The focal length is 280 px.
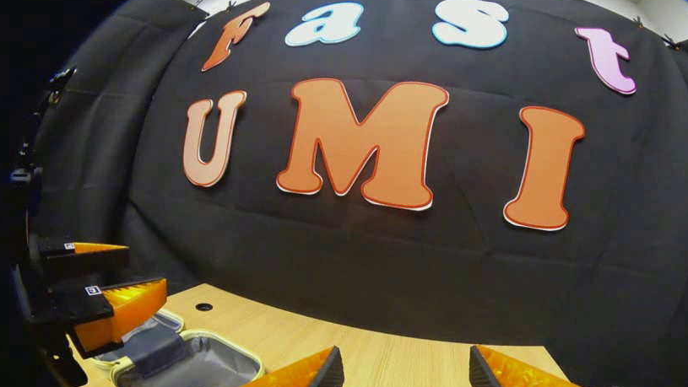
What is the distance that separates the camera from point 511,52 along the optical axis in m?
0.45

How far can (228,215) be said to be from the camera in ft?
2.31

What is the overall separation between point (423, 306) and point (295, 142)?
0.52 m

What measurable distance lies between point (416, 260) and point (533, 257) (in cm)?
25.9

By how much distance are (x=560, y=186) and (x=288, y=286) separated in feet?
2.31

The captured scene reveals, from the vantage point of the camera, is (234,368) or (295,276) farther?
(295,276)

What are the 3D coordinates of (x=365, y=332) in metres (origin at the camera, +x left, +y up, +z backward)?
(-0.041, -0.392, -0.594)

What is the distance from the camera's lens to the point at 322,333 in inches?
23.05

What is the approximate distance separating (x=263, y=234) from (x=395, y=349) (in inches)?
17.79

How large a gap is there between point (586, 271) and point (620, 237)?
0.13 m

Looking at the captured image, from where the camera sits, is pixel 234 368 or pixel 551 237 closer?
pixel 234 368

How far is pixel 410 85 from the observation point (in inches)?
20.76

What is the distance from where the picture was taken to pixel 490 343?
19.14 inches

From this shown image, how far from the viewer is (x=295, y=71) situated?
24.87 inches

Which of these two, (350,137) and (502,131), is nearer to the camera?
(502,131)

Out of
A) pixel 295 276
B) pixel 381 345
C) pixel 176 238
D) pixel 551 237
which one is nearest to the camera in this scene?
pixel 551 237

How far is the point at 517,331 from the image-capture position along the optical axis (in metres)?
0.46

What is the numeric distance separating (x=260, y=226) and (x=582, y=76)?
0.90m

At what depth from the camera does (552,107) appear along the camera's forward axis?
0.43 metres

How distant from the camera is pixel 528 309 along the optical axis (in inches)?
17.91

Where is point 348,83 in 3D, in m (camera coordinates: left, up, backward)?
(0.003, 0.289, -0.578)

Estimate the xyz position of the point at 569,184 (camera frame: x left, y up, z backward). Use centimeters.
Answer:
(-46.2, 4.2, -42.2)

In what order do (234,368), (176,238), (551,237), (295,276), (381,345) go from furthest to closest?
(176,238) → (295,276) → (381,345) → (551,237) → (234,368)
